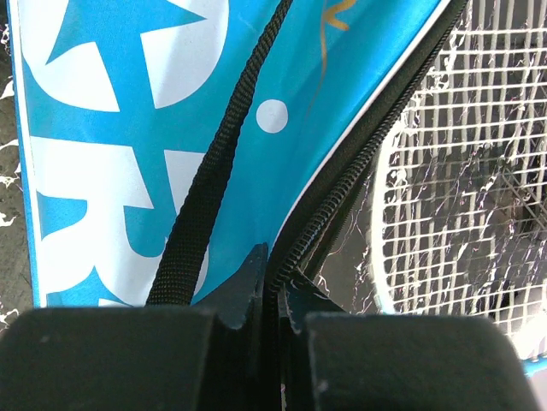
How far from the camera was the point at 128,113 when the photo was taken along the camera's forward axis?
0.19 meters

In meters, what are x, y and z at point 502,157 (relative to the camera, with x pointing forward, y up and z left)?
(0.464, 0.072, -0.321)

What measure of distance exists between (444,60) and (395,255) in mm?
215

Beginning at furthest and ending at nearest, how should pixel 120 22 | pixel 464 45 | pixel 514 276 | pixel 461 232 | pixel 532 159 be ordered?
pixel 514 276, pixel 532 159, pixel 461 232, pixel 464 45, pixel 120 22

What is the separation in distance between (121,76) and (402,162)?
0.27 m

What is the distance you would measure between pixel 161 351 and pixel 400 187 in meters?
0.36

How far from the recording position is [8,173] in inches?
6.88

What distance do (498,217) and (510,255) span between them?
0.10m

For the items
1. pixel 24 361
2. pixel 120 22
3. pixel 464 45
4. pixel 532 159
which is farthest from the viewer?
pixel 532 159

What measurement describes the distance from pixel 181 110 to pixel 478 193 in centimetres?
41.8

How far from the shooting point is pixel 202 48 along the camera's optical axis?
18.8cm

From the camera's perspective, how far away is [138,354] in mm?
33

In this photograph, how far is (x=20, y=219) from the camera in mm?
182

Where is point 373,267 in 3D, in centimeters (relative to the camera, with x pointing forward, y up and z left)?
(36.1, -6.4, -10.7)

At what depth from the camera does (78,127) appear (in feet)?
0.60

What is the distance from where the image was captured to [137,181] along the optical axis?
20.0 centimetres

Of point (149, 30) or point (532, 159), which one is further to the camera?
point (532, 159)

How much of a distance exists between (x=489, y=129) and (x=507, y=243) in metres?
0.22

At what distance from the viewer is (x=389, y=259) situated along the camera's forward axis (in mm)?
373

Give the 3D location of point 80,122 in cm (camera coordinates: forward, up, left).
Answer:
(18.2, 4.8, 10.7)

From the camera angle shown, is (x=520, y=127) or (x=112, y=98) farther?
(x=520, y=127)

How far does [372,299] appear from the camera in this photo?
37.3 centimetres
